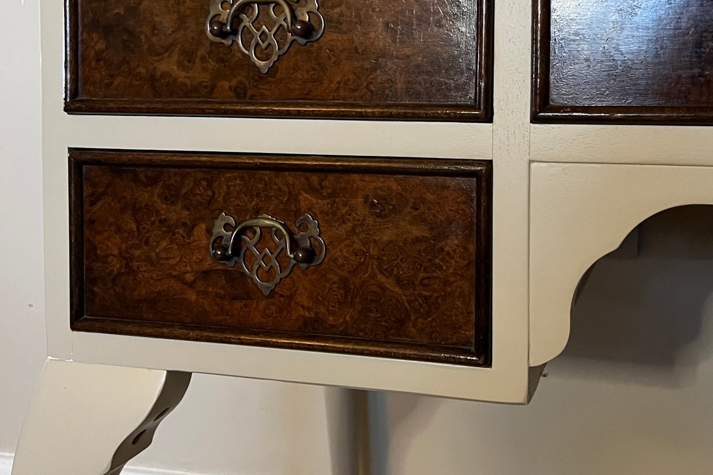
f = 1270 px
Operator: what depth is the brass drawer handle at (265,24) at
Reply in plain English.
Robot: 109.4 centimeters or so.
